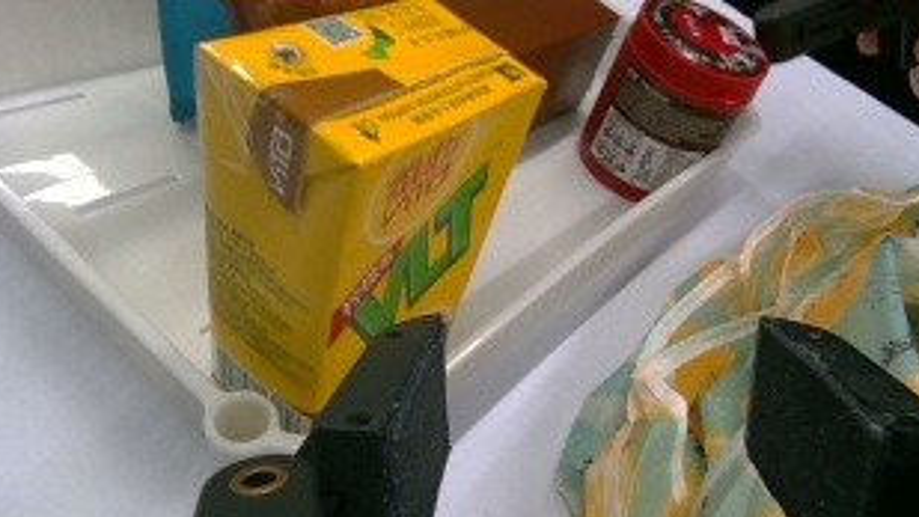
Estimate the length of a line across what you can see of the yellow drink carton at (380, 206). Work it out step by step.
Actual size ≈ 7.3 cm
Edges: (207, 215), (498, 200)
Size in the image = √((498 - 207)² + (215 - 200)²) = 291 px
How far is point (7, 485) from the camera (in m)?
0.165
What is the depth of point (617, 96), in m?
0.293
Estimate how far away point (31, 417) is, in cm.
17.6
